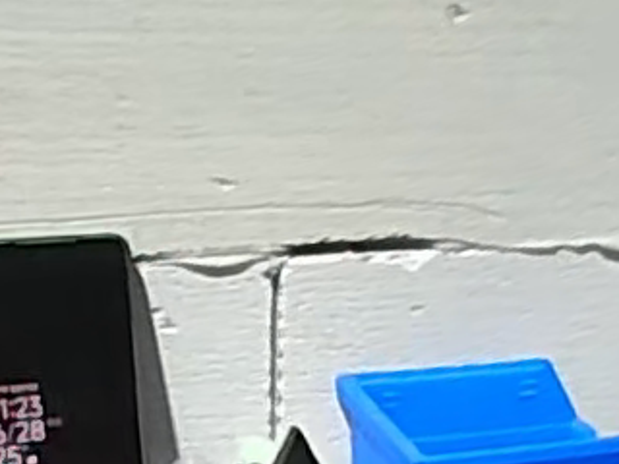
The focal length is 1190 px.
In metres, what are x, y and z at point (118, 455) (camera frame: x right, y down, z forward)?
(-0.086, 0.101, 0.527)

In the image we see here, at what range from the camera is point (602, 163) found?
0.63 meters

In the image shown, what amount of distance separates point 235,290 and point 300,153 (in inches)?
2.87

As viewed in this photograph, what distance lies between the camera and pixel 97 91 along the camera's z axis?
1.752 ft

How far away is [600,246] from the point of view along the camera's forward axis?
2.062ft

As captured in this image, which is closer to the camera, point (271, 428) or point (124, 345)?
point (124, 345)

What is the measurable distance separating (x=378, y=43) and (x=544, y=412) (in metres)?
0.21

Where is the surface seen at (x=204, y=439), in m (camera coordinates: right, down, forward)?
(-0.052, 0.103, 0.579)

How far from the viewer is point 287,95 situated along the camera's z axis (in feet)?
1.84

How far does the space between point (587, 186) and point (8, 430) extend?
31.8cm

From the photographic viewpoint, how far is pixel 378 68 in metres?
0.57

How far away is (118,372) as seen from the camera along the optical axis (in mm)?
531

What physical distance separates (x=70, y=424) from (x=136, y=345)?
56 mm

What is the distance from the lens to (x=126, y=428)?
53.0cm

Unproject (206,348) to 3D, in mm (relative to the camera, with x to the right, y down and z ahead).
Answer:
(-50, 57, 572)

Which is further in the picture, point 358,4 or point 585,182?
point 585,182

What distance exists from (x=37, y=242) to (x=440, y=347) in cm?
21.5

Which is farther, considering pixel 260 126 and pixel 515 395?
pixel 515 395

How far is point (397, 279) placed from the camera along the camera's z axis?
59.8 centimetres

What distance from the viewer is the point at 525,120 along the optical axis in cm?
60.9

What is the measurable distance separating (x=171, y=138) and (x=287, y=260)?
0.272ft
